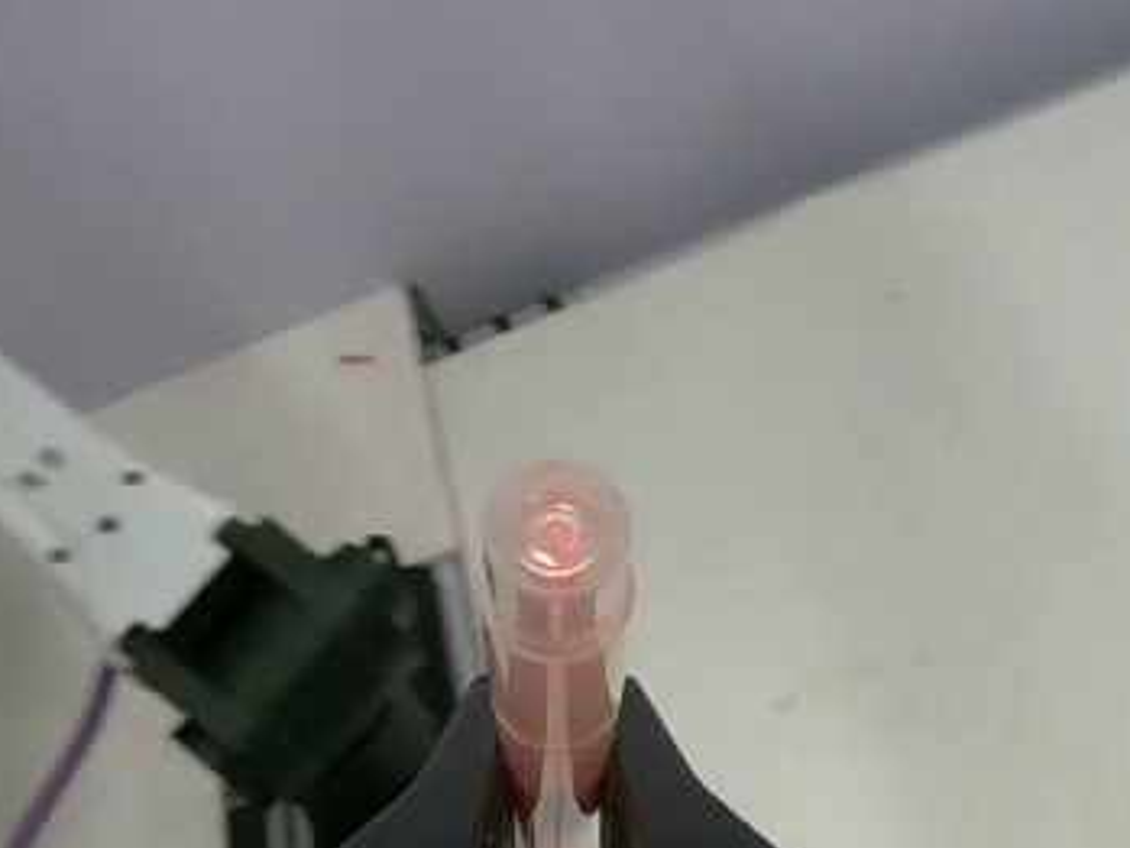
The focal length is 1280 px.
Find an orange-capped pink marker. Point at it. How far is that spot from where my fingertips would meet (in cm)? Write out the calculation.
Where the fingertips would meet: pixel (560, 684), depth ≈ 14.9 cm
Orange-capped pink marker: pixel (558, 529), depth ≈ 10.3 cm
Forward = object depth - fingertip depth = 10.3 - 14.9 = -4.6 cm
Right of the fingertips ≈ 0.0 cm
Down from the fingertips ≈ -1.8 cm
Total distance = sqrt(forward^2 + right^2 + down^2) = sqrt((-4.6)^2 + 0.0^2 + (-1.8)^2) = 4.9 cm
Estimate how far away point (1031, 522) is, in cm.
50.4
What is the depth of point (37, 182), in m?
0.609
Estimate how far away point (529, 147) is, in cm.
65.0
